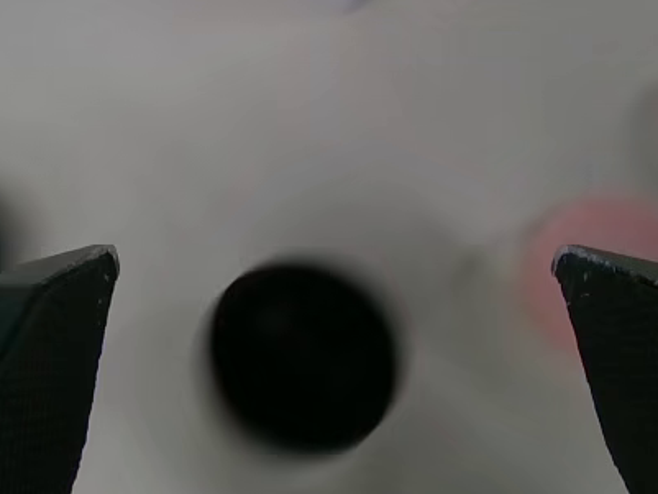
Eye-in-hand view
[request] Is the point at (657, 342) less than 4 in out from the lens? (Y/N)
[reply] Y
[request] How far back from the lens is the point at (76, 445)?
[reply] 3.2 in
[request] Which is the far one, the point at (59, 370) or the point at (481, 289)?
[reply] the point at (481, 289)
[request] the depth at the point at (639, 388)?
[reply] 3.3 in
